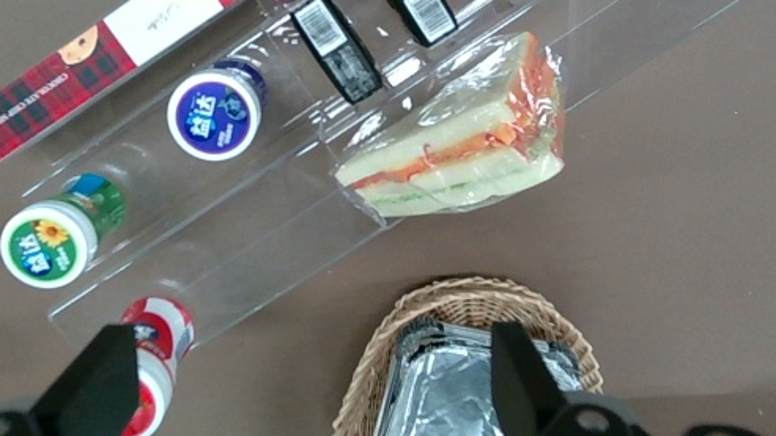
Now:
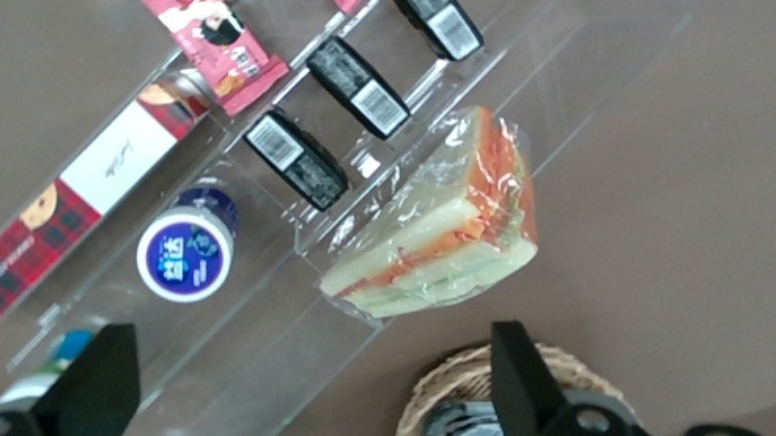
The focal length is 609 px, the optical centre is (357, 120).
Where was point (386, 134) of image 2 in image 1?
[430, 41]
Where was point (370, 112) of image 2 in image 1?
[420, 16]
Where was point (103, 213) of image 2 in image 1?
[139, 64]
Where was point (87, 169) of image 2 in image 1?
[130, 18]
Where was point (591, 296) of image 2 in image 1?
[583, 254]
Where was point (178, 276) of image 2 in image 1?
[204, 133]
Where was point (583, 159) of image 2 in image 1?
[607, 120]
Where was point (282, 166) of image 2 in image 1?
[323, 51]
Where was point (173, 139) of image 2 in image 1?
[220, 6]
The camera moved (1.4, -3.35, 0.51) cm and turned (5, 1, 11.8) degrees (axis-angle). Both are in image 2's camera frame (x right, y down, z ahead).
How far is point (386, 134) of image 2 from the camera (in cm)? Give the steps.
Match in image 1: (430, 41)
Lens distortion: small
With the camera's turn undone = (430, 41) rotated by (-5, -1, -11.8) degrees = (407, 82)
Shift in y = 82 - 134 = -52 px
Pixels from centre = 82 - 120 = -38 px
Depth = (focal length * move down - pixels from centre * move ahead) / shift = (609 * (-3.35) - (-38) * 0.51) / (-52) = (-2040.15 - (-19.38)) / (-52) = -2020.77 / (-52) = 38.9 cm
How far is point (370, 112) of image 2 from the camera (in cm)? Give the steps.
Match in image 1: (420, 16)
Lens distortion: small
With the camera's turn undone = (420, 16) rotated by (-5, -1, -11.8) degrees = (392, 60)
Shift in y = 60 - 112 = -52 px
Pixels from centre = 60 - 120 = -60 px
Depth = (focal length * move down - pixels from centre * move ahead) / shift = (609 * (-3.35) - (-60) * 0.51) / (-52) = (-2040.15 - (-30.6)) / (-52) = -2009.55 / (-52) = 38.6 cm
